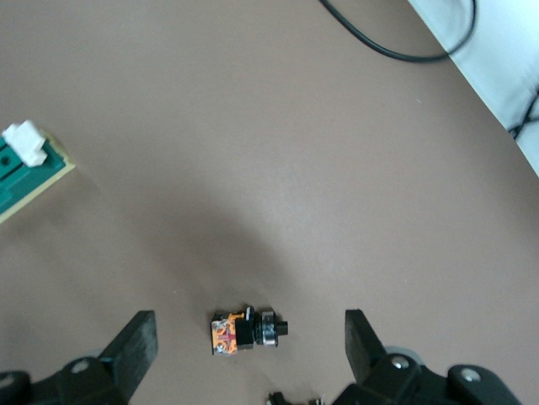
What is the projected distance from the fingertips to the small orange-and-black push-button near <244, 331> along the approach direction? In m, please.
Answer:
0.149 m
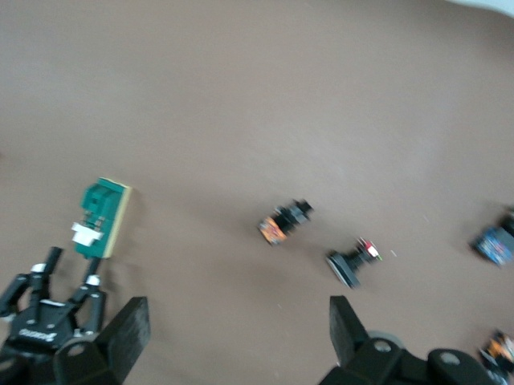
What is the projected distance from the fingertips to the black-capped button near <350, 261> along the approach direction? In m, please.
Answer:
0.257 m
